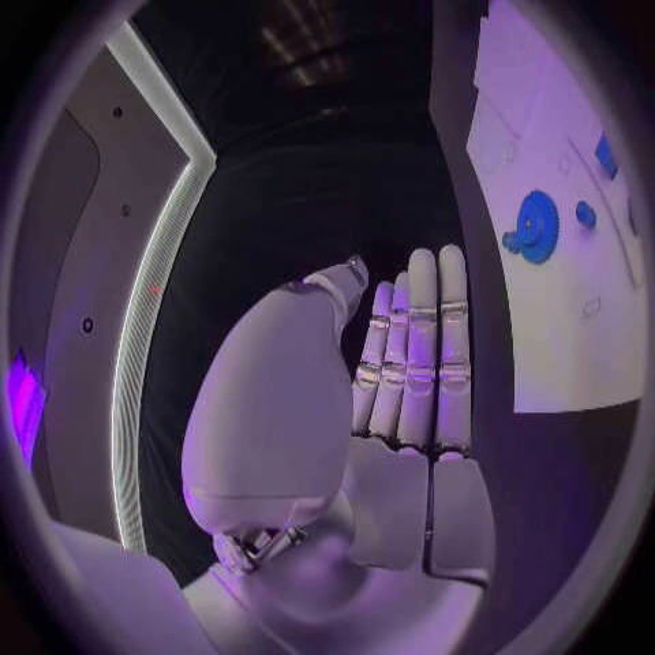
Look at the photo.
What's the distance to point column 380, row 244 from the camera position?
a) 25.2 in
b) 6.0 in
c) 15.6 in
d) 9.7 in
a
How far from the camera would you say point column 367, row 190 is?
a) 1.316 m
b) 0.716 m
b
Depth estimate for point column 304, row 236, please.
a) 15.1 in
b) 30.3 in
b
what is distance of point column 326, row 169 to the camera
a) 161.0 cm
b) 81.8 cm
b
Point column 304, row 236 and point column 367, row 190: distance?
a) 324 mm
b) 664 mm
a
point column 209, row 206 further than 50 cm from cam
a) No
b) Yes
b
